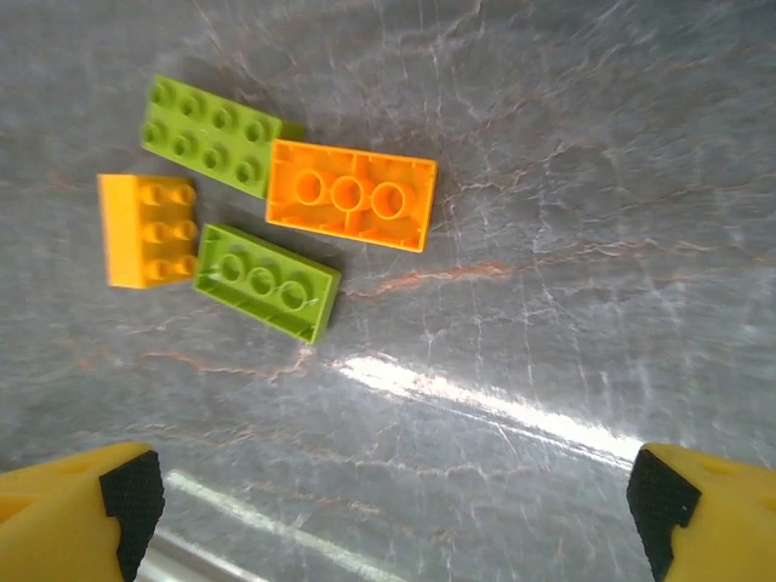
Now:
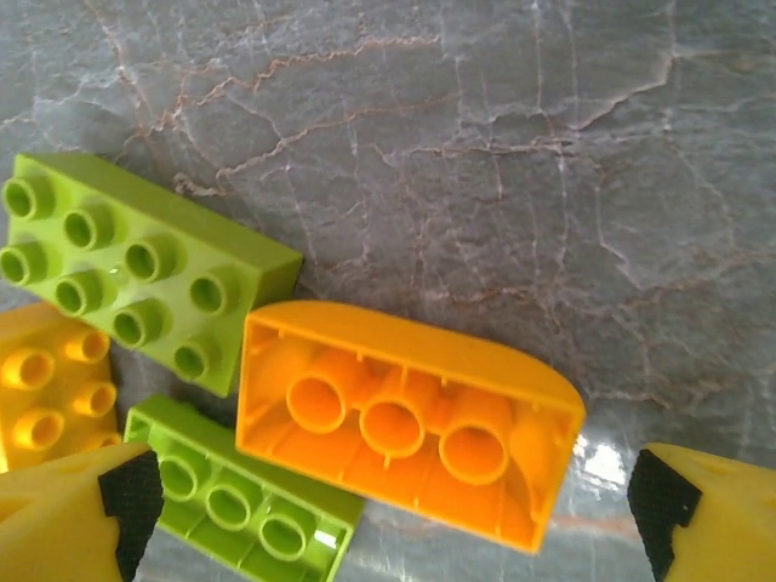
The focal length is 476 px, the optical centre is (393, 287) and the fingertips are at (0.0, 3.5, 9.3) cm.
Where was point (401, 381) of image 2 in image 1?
[352, 167]
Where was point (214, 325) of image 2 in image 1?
[256, 149]
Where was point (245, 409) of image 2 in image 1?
[272, 197]
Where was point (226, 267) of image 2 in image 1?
[263, 117]
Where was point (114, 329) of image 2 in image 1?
[202, 162]
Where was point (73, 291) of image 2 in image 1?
[182, 142]
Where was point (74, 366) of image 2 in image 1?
[174, 204]
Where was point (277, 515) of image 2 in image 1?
[289, 282]
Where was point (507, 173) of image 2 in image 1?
[408, 66]
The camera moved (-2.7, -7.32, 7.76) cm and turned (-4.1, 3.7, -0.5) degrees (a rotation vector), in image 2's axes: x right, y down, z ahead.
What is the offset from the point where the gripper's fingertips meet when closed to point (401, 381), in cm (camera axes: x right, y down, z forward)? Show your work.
Same point in image 1: (352, 167)
Lens distortion: small
With the camera's turn undone = (352, 167) rotated by (4.1, -3.7, 0.5) degrees = (321, 128)
Disparity in y = 128 - 381 = -253 px
Pixels from centre = 128 - 287 = -159 px
Depth = (focal length · move down - pixels from centre · move ahead) / disparity = (476 · (-7.32) - (-159) · 7.76) / (-253) = (-3484.32 - (-1233.84)) / (-253) = -2250.48 / (-253) = 8.9 cm
Right of the camera = (x - centre x) · depth / focal length = (401 - 393) · 8.9 / 476 = 0.1 cm
Down from the camera = (y - centre y) · depth / focal length = (381 - 287) · 8.9 / 476 = 1.8 cm
Offset = (right, down, depth) - fingertips = (0.1, 1.8, 8.9) - (0.0, 3.5, 9.3) = (0.1, -1.7, -0.4) cm
Between the fingers? maybe
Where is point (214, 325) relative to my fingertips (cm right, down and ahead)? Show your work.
Same point in image 1: (256, 149)
Lens distortion: small
With the camera's turn undone = (256, 149) rotated by (4.1, -3.7, 0.5) degrees = (220, 106)
Disparity in y = 106 - 325 = -219 px
Pixels from centre = 106 - 287 = -181 px
Depth = (focal length · move down - pixels from centre · move ahead) / disparity = (476 · (-7.32) - (-181) · 7.76) / (-219) = (-3484.32 - (-1404.56)) / (-219) = -2079.76 / (-219) = 9.5 cm
Right of the camera = (x - centre x) · depth / focal length = (214 - 393) · 9.5 / 476 = -3.6 cm
Down from the camera = (y - centre y) · depth / focal length = (325 - 287) · 9.5 / 476 = 0.8 cm
Offset = (right, down, depth) - fingertips = (-3.6, 0.8, 9.5) - (0.0, 3.5, 9.3) = (-3.6, -2.7, 0.2) cm
Between the fingers? no
